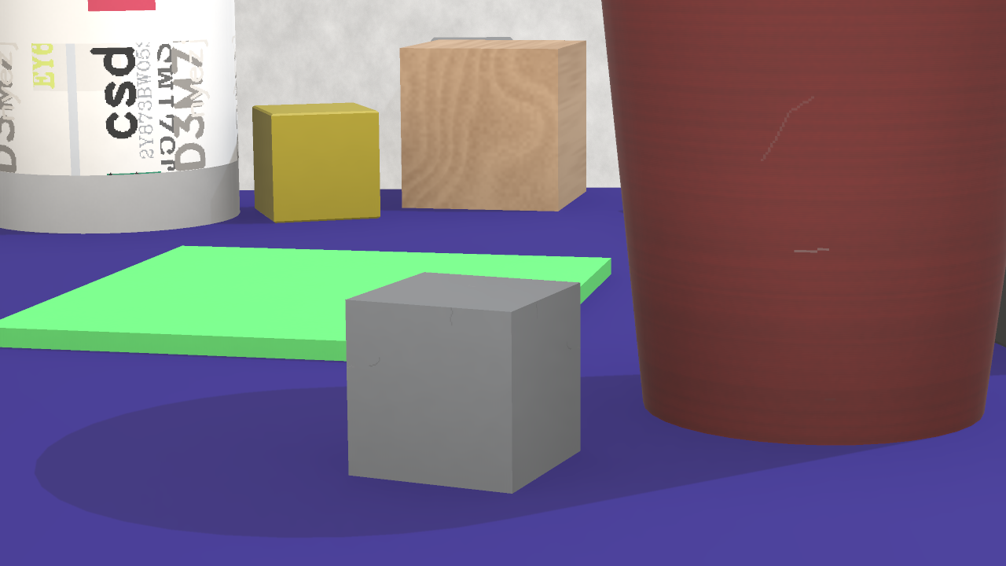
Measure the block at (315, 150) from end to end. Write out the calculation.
Real span ≈ 3.1 cm
Edge pixels: (314, 104), (318, 220)
Span in pixels = √((318 - 314)² + (220 - 104)²) = 116 px
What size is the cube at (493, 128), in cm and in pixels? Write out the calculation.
Real span ≈ 4.7 cm
Edge pixels: (493, 40), (493, 209)
Span in pixels = 209 - 40 = 169 px
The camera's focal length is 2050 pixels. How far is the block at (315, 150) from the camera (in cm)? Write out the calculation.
Depth = focal length · real span / span in pixels = 2050 · 3.1 / 116 = 54.8 cm
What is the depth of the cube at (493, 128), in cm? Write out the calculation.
Depth = focal length · real span / span in pixels = 2050 · 4.7 / 169 = 57.0 cm
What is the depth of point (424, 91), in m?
0.56
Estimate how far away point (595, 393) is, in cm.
34.1
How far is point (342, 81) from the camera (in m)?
3.46
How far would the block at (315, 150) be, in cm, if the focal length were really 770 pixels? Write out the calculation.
Depth = focal length · real span / span in pixels = 770 · 3.1 / 116 = 20.6 cm
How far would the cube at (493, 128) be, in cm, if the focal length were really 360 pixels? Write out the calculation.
Depth = focal length · real span / span in pixels = 360 · 4.7 / 169 = 10.0 cm
